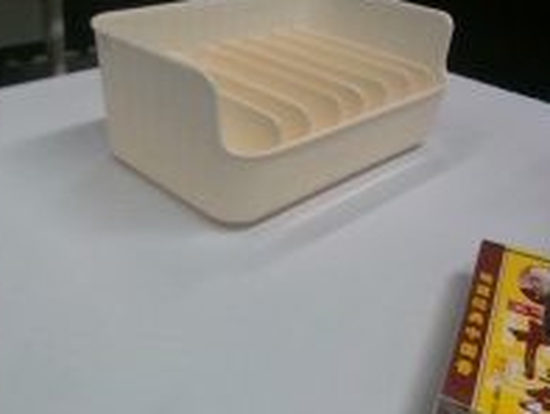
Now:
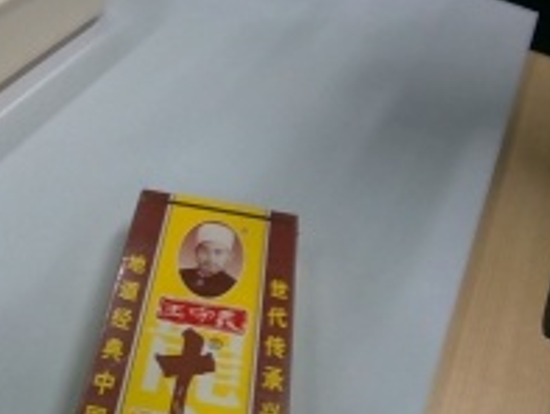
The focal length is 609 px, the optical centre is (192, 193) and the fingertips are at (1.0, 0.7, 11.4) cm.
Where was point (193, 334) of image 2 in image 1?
[536, 324]
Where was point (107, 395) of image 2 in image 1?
[476, 341]
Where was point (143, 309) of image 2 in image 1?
[495, 303]
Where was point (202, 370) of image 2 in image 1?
[545, 343]
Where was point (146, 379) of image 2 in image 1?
[504, 338]
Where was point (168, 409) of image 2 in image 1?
[523, 358]
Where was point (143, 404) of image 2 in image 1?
[503, 350]
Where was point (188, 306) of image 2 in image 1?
[529, 307]
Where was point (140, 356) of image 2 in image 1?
[497, 327]
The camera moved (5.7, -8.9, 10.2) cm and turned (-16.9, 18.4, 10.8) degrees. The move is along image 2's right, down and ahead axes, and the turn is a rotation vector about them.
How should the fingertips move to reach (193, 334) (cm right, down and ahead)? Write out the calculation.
Same point in image 1: (536, 324)
Lens distortion: small
Corrected for the turn = (536, 324) rotated by (16.9, -18.4, -10.8) degrees = (310, 96)
Shift in y = 96 - 334 = -238 px
Pixels from centre = 96 - 193 = -97 px
Depth = (focal length * move down - pixels from centre * move ahead) / shift = (609 * (-8.9) - (-97) * 10.2) / (-238) = (-5420.1 - (-989.4)) / (-238) = -4430.7 / (-238) = 18.6 cm
Right of the camera = (x - centre x) * depth / focal length = (193 - 192) * 18.6 / 609 = 0.0 cm
Down from the camera = (y - centre y) * depth / focal length = (334 - 193) * 18.6 / 609 = 4.3 cm
From the fingertips = (right, down, depth) - fingertips = (0.0, 4.3, 18.6) - (1.0, 0.7, 11.4) = (-1.0, 3.6, 7.2) cm
Would the fingertips close on that exact spot? no
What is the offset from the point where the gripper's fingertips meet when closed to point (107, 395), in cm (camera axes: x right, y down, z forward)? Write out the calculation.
Same point in image 1: (476, 341)
Lens distortion: small
Corrected for the turn = (476, 341) rotated by (16.9, -18.4, -10.8) degrees = (264, 121)
Shift in y = 121 - 395 = -274 px
Pixels from centre = 121 - 193 = -72 px
Depth = (focal length * move down - pixels from centre * move ahead) / shift = (609 * (-8.9) - (-72) * 10.2) / (-274) = (-5420.1 - (-734.4)) / (-274) = -4685.7 / (-274) = 17.1 cm
Right of the camera = (x - centre x) * depth / focal length = (107 - 192) * 17.1 / 609 = -2.4 cm
Down from the camera = (y - centre y) * depth / focal length = (395 - 193) * 17.1 / 609 = 5.7 cm
From the fingertips = (right, down, depth) - fingertips = (-2.4, 5.7, 17.1) - (1.0, 0.7, 11.4) = (-3.4, 5.0, 5.7) cm
Would the fingertips close on that exact spot? no
